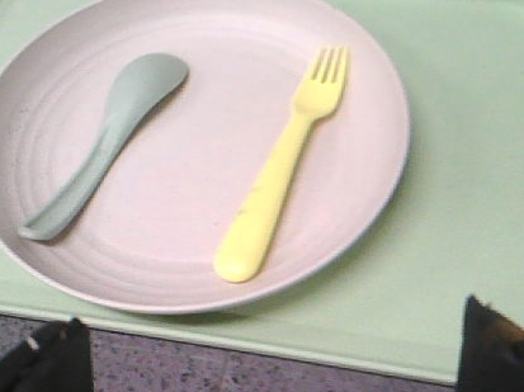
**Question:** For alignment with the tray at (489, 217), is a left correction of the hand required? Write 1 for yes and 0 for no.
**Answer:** 0

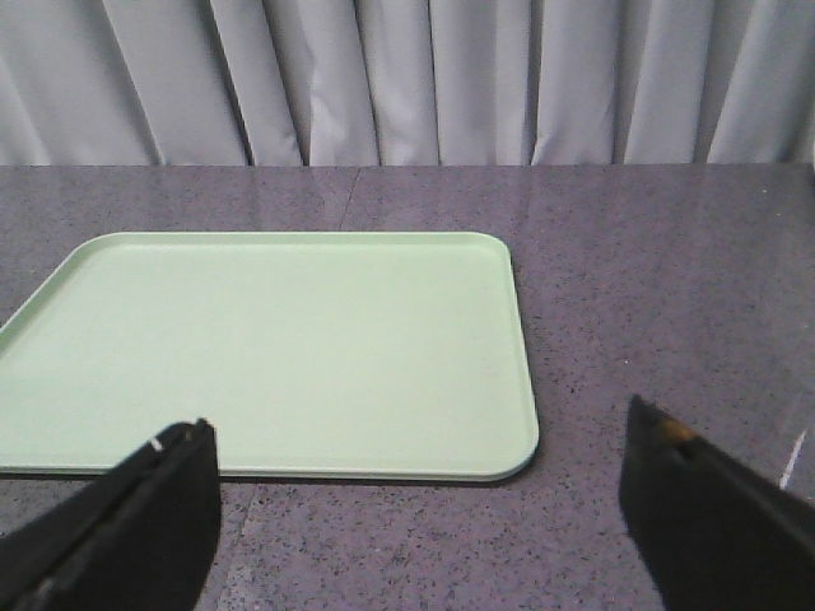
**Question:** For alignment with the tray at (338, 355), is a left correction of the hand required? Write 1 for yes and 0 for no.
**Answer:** 1

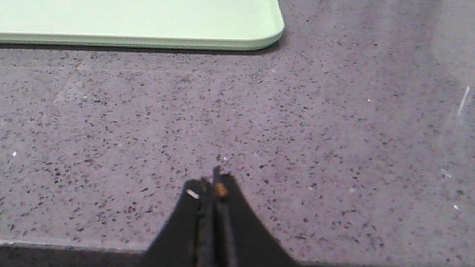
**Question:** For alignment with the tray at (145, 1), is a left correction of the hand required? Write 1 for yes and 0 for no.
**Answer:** 1

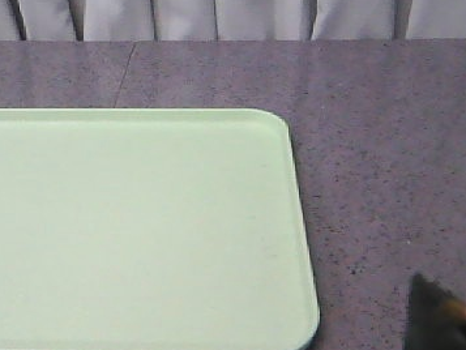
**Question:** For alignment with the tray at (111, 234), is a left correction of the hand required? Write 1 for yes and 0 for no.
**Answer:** 1

